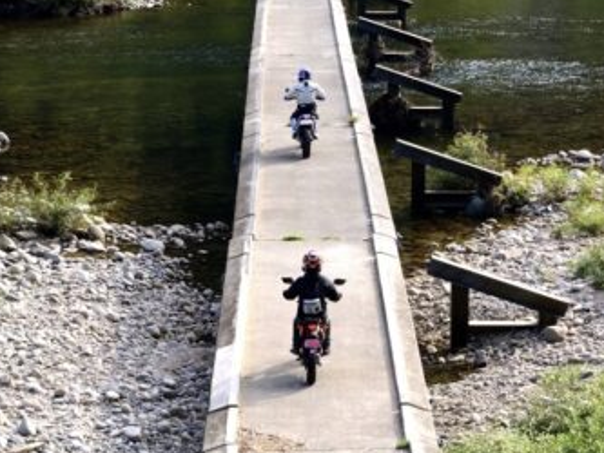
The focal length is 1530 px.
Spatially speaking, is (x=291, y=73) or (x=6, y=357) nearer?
(x=6, y=357)

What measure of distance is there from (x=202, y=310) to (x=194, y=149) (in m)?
7.07

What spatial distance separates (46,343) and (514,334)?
446cm

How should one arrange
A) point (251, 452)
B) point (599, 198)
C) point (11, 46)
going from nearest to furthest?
point (251, 452), point (599, 198), point (11, 46)

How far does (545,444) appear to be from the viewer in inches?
459

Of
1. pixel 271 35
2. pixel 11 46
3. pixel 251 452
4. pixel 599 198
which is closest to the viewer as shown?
pixel 251 452

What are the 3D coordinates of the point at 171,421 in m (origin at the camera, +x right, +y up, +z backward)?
(-1.07, -1.61, -13.02)

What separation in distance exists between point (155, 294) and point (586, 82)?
1274cm

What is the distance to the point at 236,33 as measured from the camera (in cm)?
3186

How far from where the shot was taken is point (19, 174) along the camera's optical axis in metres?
21.4

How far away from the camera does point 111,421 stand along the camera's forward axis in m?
13.1

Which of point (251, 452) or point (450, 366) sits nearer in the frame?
point (251, 452)

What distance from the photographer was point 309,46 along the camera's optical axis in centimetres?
2428

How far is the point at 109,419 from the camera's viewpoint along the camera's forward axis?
13112 mm

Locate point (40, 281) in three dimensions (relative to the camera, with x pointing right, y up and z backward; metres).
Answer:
(-2.74, -0.57, -16.57)

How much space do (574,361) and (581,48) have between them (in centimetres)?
1693

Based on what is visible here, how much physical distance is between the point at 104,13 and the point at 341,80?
13.8 metres

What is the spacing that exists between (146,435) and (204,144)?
10.6 m

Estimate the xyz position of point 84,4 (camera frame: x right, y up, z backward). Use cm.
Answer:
(-482, 495, -3434)

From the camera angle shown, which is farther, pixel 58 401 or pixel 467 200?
pixel 467 200

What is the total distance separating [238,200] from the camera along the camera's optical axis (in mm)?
16645

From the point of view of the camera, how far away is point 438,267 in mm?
14557

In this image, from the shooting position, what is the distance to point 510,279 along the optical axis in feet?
53.3
